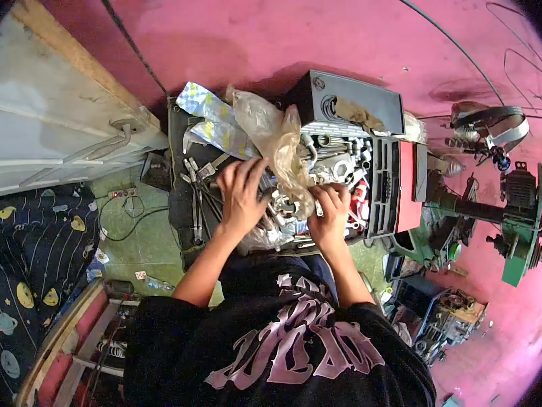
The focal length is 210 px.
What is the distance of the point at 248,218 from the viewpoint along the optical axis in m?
0.400

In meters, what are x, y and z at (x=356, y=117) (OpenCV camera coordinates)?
(0.194, -0.191, 0.413)

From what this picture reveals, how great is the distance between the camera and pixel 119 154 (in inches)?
28.92

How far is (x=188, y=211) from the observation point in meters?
0.556

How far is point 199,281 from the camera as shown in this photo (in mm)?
381

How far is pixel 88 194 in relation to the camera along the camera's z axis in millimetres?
994

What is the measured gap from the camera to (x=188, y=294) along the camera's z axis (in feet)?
1.234

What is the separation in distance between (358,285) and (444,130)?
1.723m

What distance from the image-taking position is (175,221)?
55.2 centimetres

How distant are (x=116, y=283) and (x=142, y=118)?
53.42 inches

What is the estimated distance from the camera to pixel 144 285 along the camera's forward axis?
46.72 inches

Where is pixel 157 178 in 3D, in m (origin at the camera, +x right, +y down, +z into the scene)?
(-0.566, -0.124, 0.933)

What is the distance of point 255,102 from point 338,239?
0.363 metres

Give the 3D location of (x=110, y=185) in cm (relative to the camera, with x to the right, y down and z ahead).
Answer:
(-109.7, -12.7, 112.0)

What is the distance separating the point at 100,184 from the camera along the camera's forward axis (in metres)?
1.061

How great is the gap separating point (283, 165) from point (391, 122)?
336 millimetres
